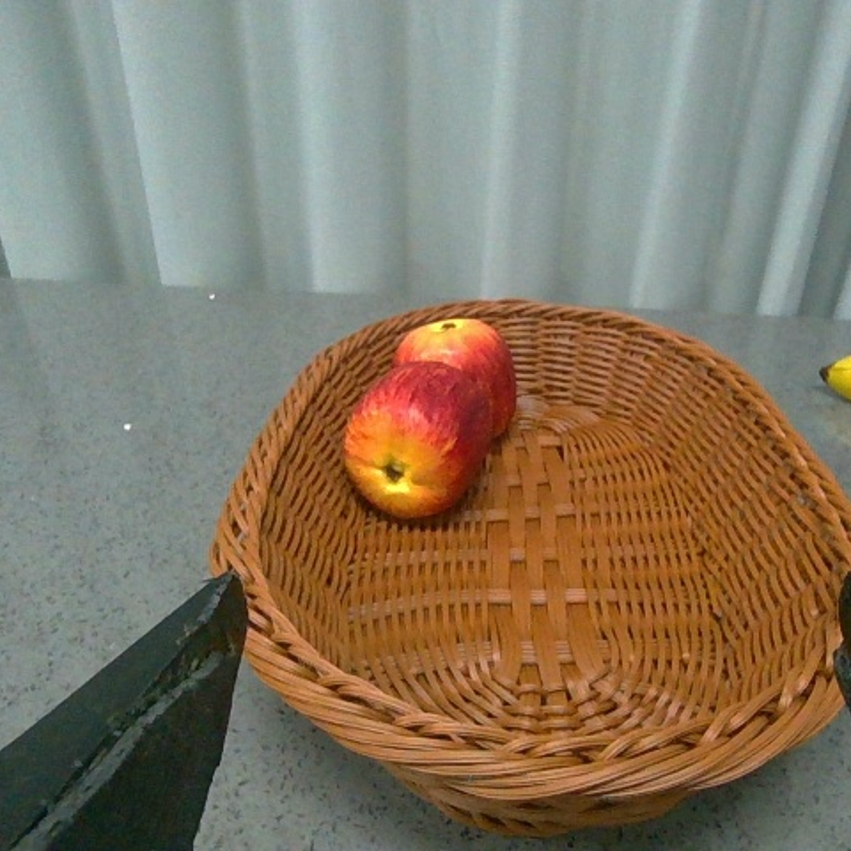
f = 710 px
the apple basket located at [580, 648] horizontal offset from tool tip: Right: 1.4 inches.
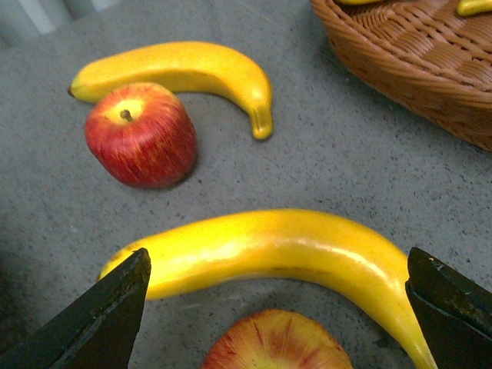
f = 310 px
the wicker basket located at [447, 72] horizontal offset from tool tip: Right: 4.6 inches.
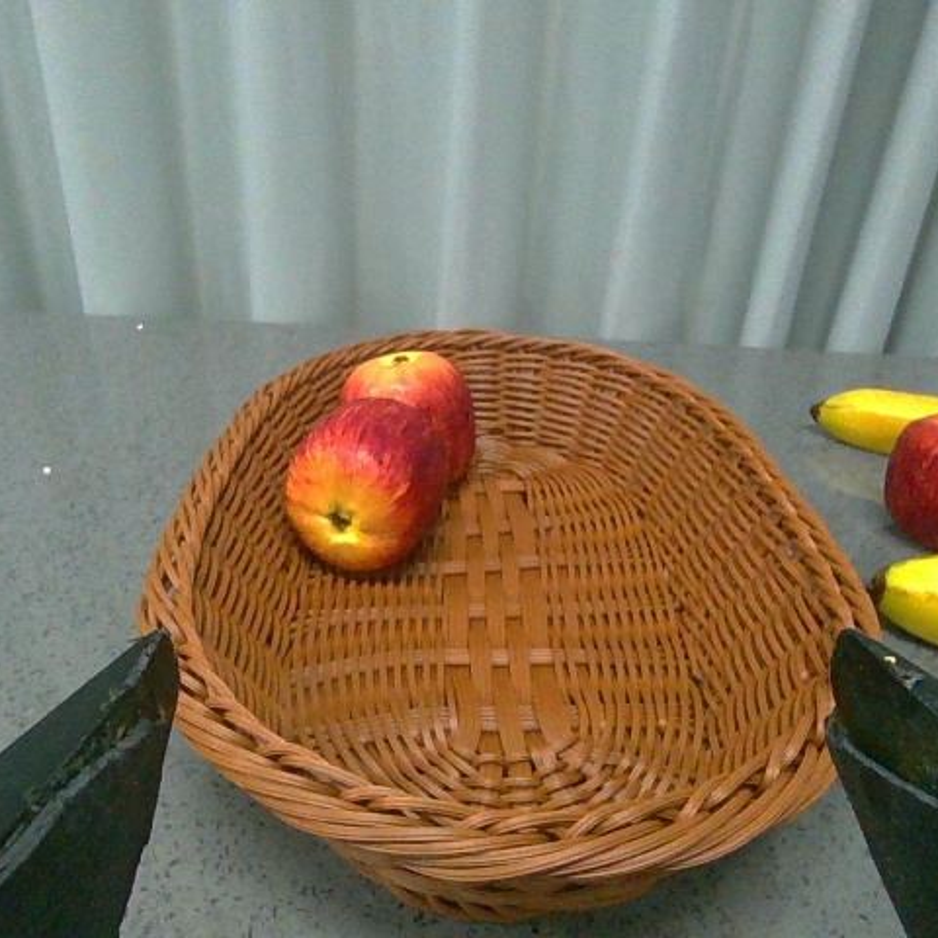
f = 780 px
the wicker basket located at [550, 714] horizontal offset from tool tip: Right: 1.4 inches.
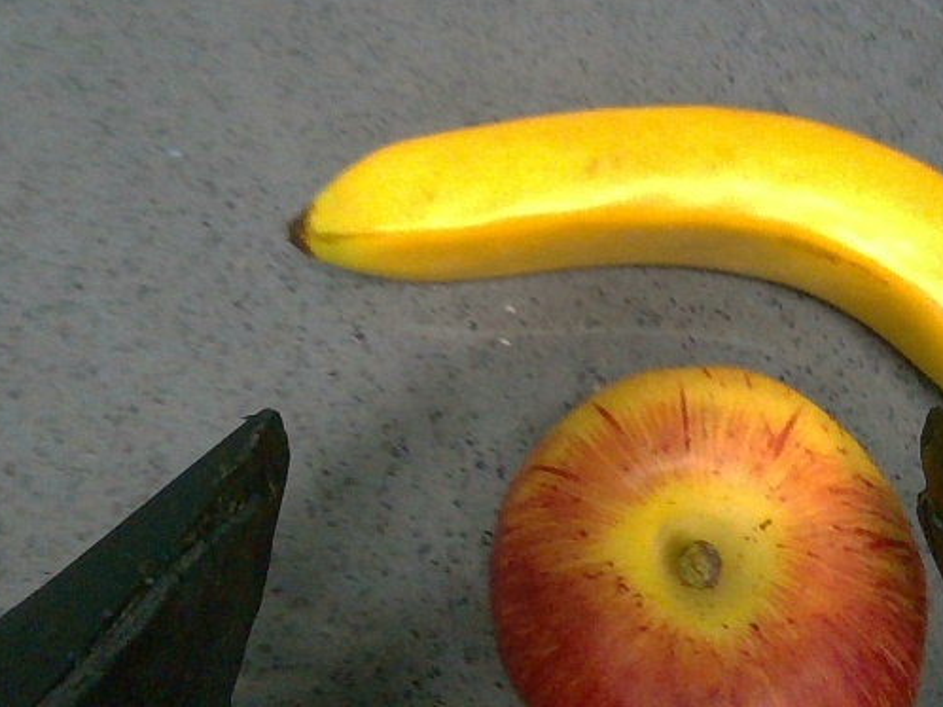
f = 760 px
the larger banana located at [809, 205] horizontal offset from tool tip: Right: 2.2 inches.
